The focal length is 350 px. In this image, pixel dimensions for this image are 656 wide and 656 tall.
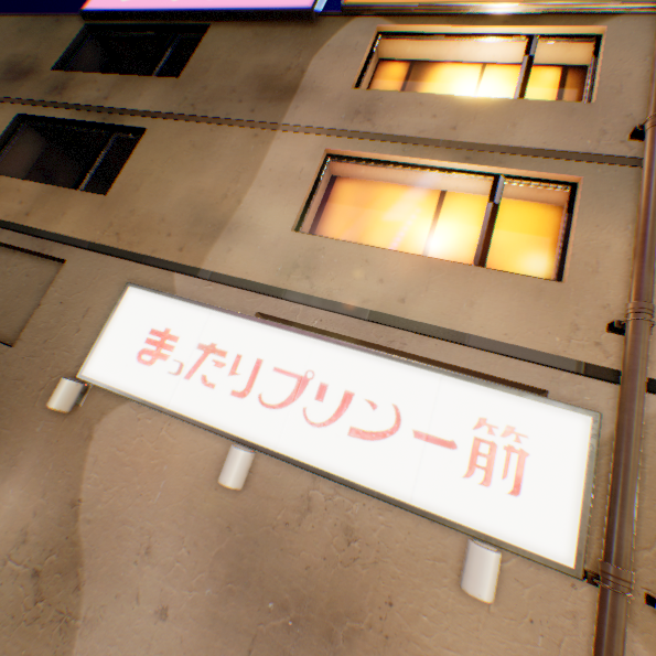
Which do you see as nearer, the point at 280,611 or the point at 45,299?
the point at 280,611

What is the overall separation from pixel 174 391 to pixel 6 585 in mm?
3071

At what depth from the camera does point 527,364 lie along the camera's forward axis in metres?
4.09

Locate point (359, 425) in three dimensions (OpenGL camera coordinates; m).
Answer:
(0.36, -1.09, -3.99)

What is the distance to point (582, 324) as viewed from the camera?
13.5ft

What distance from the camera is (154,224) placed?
593 centimetres

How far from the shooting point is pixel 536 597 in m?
3.39

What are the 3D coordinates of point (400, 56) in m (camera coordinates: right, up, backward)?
(1.45, 5.40, -6.94)

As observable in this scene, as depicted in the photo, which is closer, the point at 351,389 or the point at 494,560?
the point at 494,560

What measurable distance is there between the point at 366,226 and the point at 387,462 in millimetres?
3708

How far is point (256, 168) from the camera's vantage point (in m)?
5.93

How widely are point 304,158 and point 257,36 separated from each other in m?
3.61

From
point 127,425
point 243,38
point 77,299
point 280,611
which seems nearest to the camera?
point 280,611

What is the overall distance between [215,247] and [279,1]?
5.60 m

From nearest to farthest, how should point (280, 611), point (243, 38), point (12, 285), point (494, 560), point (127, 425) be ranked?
point (494, 560)
point (280, 611)
point (127, 425)
point (12, 285)
point (243, 38)

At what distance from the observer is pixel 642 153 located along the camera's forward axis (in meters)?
4.42

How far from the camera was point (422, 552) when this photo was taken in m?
3.67

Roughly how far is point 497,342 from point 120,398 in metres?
5.05

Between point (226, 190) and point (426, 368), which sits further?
point (226, 190)

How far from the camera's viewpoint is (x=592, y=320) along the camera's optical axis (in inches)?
162

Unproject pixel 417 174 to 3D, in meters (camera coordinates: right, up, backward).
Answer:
(1.44, 2.47, -5.66)

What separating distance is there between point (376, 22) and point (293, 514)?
27.6 feet

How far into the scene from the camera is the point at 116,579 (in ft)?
13.6
